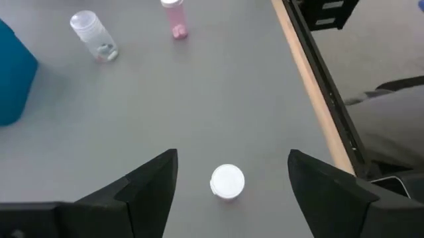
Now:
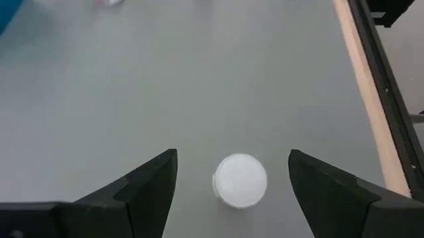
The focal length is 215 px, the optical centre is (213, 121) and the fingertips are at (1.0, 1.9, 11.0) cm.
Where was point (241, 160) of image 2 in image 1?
[227, 169]
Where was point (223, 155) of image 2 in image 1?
[213, 166]
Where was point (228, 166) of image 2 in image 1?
[218, 173]
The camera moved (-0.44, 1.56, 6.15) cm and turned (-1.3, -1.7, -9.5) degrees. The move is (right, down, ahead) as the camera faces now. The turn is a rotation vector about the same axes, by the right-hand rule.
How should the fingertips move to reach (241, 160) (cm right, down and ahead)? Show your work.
Match in image 1: (227, 169)
Lens distortion: small
Without the rotation = (227, 169) rotated by (1.3, 1.7, 9.5) degrees = (226, 166)
Shift in x = 226 - 241 = -15 px
Pixels from centre = 226 - 213 = 13 px
Depth = (focal length · move right - pixels from centre · move ahead) / shift = (215 · (-0.44) - 13 · 6.15) / (-15) = (-94.6 - 79.95) / (-15) = -174.55 / (-15) = 11.6 cm
Right of the camera = (x - centre x) · depth / focal length = (241 - 213) · 11.6 / 215 = 1.5 cm
Down from the camera = (y - centre y) · depth / focal length = (160 - 121) · 11.6 / 215 = 2.1 cm
From the fingertips = (right, down, depth) - fingertips = (1.5, 2.1, 11.6) - (1.0, 1.9, 11.0) = (0.5, 0.2, 0.6) cm
Between the fingers? maybe
